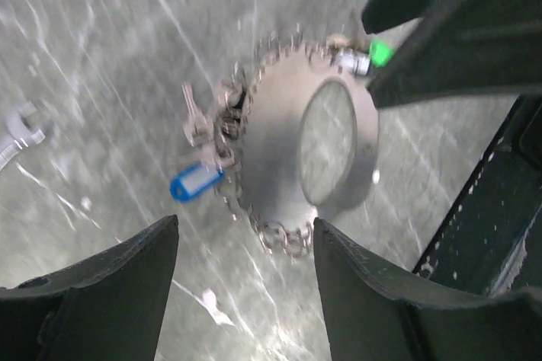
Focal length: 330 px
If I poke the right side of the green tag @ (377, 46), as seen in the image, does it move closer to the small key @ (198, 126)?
yes

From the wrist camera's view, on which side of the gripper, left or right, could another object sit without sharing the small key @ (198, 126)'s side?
right

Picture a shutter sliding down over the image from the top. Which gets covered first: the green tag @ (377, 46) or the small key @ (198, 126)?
the green tag

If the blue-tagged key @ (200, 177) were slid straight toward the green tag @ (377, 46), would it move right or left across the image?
right

